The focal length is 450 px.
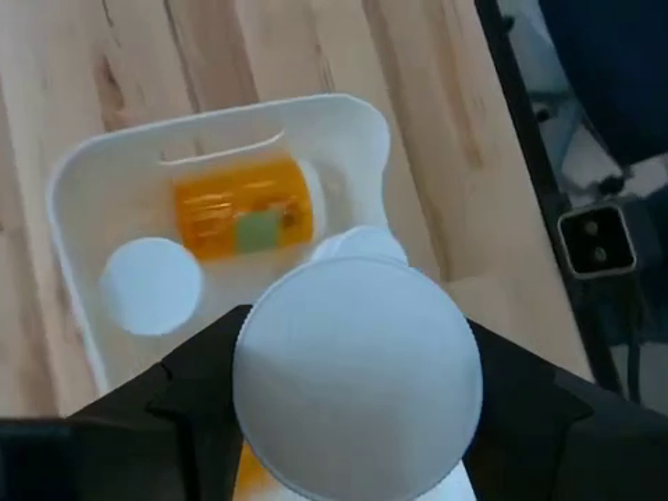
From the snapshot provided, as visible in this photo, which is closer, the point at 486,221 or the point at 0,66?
the point at 0,66

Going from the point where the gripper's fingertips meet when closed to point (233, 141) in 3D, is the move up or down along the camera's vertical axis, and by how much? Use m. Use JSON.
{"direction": "up", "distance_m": 0.066}

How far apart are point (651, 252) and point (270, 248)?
0.227 metres

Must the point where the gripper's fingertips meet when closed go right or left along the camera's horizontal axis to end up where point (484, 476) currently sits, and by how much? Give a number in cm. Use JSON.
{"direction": "right", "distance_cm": 2.3}

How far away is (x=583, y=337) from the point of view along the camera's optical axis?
304 mm

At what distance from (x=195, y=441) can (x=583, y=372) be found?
0.300 meters

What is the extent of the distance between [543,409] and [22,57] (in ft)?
0.899

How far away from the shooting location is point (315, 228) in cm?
22.1

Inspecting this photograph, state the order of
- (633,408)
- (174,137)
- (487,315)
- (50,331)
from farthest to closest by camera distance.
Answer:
(487,315) > (50,331) > (174,137) > (633,408)

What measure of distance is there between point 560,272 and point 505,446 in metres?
0.263

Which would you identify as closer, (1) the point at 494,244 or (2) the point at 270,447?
(2) the point at 270,447

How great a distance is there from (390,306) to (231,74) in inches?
8.66

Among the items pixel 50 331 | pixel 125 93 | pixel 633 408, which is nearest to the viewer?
pixel 633 408

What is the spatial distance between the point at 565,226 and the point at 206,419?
0.980ft

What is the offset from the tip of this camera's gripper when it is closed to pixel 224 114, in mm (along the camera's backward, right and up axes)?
(-59, -46, 71)

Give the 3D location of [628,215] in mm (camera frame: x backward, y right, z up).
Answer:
(-279, 176, 21)

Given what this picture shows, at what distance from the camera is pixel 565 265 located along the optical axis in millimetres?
309

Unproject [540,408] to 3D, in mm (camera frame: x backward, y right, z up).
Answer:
(-67, 30, -23)

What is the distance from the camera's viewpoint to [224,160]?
0.196 m

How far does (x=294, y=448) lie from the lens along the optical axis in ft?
0.252

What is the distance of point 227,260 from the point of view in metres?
0.231

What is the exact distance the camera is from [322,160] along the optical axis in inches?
8.26

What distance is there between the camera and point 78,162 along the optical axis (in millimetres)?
150

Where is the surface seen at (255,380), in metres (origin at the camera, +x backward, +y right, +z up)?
(-0.078, -0.014, -0.023)

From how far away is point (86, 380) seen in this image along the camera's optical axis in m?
0.204

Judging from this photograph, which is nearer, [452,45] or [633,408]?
[633,408]

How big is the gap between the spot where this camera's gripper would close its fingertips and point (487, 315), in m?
0.196
